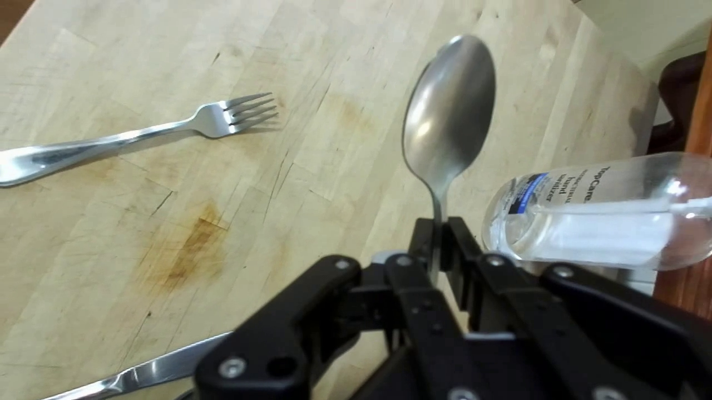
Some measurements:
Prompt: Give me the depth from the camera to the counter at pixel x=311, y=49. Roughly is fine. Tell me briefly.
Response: About 363 millimeters.

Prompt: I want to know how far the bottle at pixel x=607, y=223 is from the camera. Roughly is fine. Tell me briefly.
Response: Looks like 329 millimeters.

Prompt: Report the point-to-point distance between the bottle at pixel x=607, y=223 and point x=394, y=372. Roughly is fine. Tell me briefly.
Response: They're about 311 millimeters apart.

